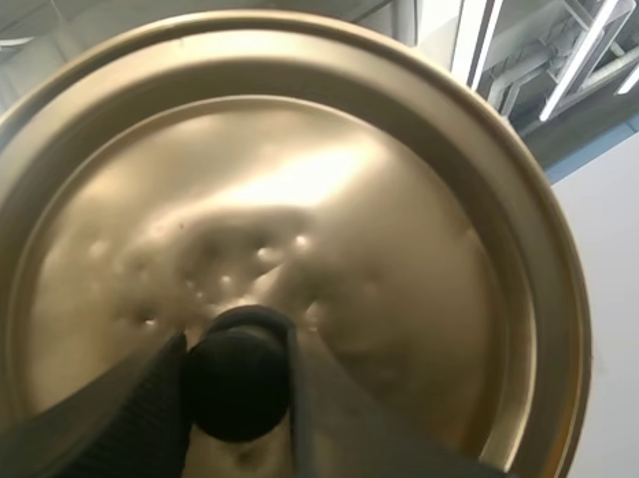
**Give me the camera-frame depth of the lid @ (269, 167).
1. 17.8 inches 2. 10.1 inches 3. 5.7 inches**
3.

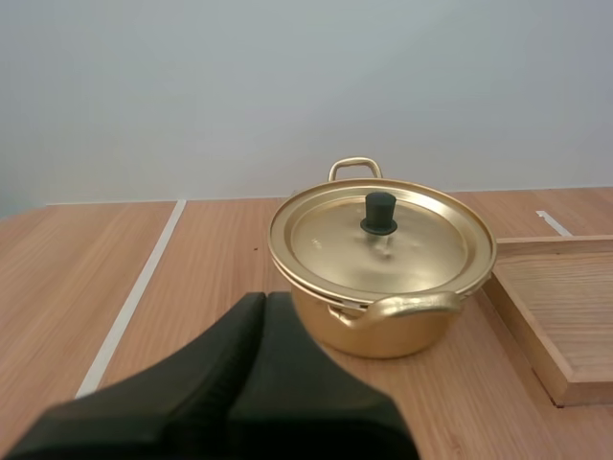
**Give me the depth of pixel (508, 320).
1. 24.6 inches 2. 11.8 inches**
2.

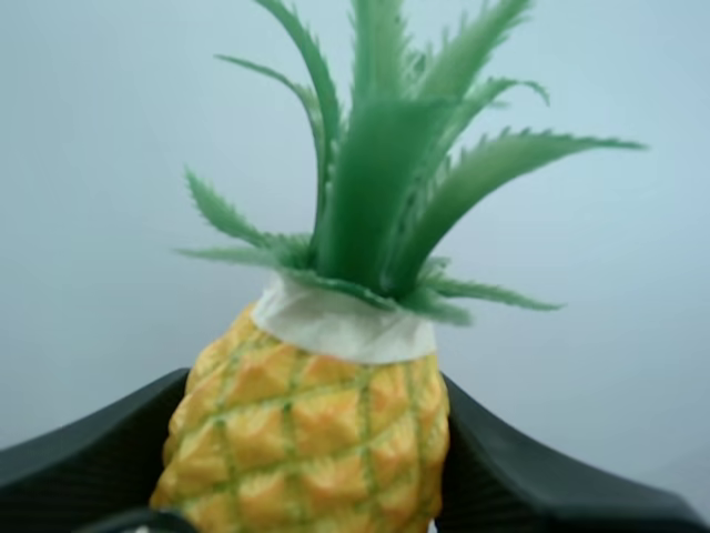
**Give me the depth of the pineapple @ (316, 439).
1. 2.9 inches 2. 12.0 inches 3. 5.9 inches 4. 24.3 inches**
1.

